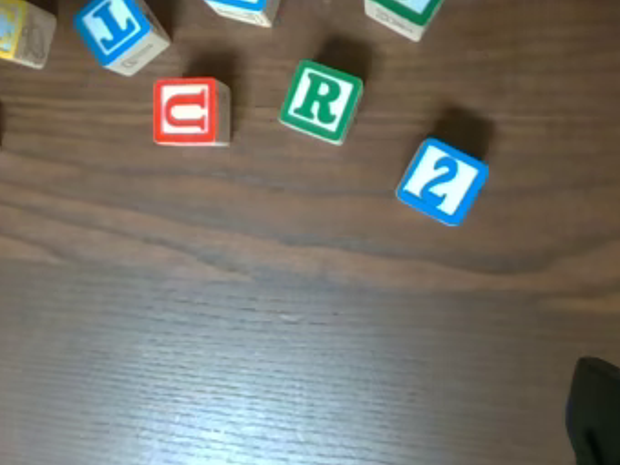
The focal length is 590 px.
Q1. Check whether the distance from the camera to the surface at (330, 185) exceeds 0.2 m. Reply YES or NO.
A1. YES

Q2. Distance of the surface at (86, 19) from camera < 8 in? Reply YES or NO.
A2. NO

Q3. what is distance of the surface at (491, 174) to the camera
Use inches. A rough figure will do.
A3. It's about 11 in away.

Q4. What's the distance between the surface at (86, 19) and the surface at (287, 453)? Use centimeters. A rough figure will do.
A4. 24 cm or so.

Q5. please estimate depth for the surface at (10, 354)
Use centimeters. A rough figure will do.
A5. The camera is 33 cm from the surface at (10, 354).

